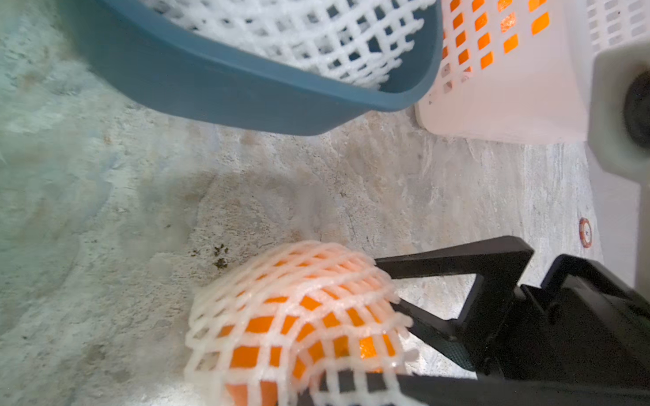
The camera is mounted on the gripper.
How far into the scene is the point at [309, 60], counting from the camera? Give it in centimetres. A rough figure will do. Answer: 12
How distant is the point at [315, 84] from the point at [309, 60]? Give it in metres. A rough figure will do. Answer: 0.02
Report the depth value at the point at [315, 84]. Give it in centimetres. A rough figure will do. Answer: 10
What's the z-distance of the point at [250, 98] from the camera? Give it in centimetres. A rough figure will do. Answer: 11
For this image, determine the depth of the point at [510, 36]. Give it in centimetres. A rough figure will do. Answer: 18
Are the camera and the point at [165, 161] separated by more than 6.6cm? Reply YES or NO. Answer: YES
